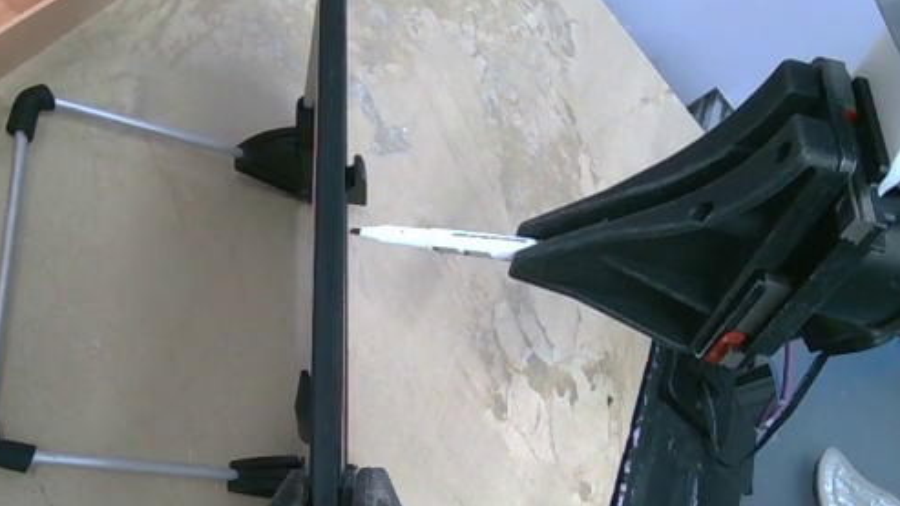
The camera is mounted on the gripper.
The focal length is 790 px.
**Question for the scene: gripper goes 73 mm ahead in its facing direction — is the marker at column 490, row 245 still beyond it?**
yes

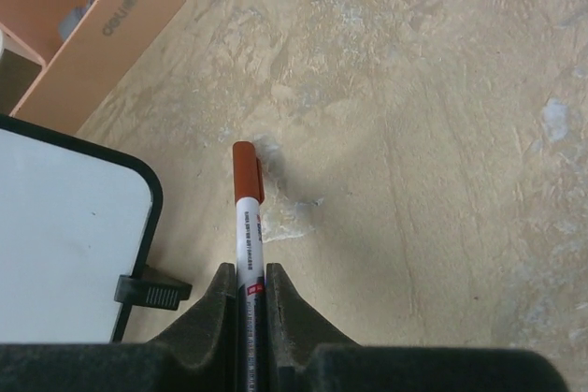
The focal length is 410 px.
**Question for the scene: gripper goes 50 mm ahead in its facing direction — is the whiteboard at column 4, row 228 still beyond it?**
no

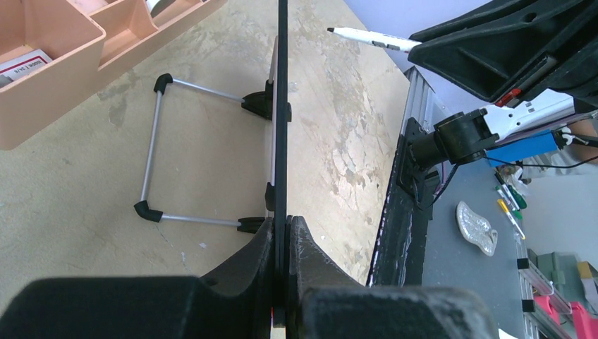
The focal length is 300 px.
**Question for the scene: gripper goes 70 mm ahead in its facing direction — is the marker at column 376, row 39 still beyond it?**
yes

